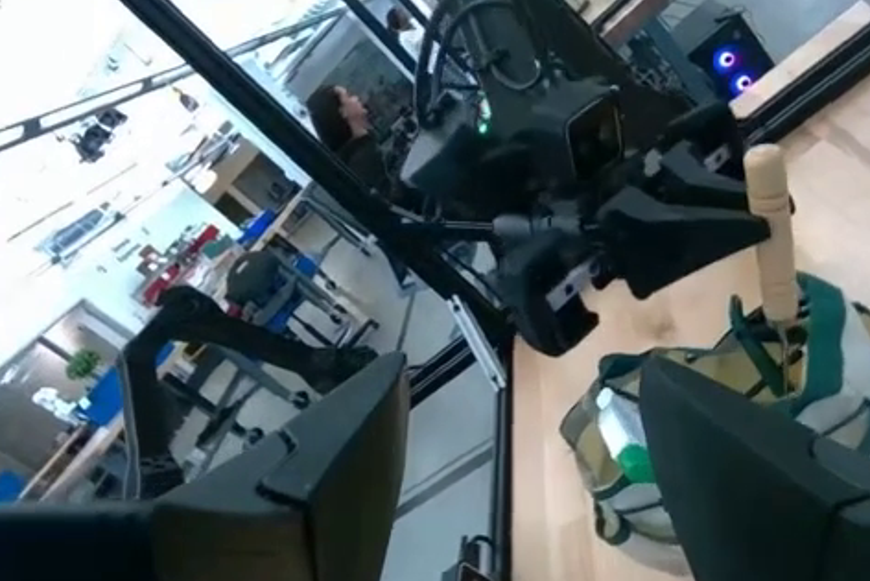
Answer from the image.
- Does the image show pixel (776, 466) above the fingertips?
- No.
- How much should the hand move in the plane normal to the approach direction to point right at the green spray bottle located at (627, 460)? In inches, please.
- Right: 2.6 in, down: 5.3 in.
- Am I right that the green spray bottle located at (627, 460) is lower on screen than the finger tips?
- Yes.
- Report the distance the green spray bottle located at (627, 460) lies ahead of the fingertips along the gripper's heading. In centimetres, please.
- ~15.5 cm.
